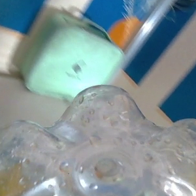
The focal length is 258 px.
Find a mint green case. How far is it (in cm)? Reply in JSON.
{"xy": [71, 61], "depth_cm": 72.4}
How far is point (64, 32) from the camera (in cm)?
65.5
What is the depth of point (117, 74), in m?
1.019
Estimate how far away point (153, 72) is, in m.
0.922
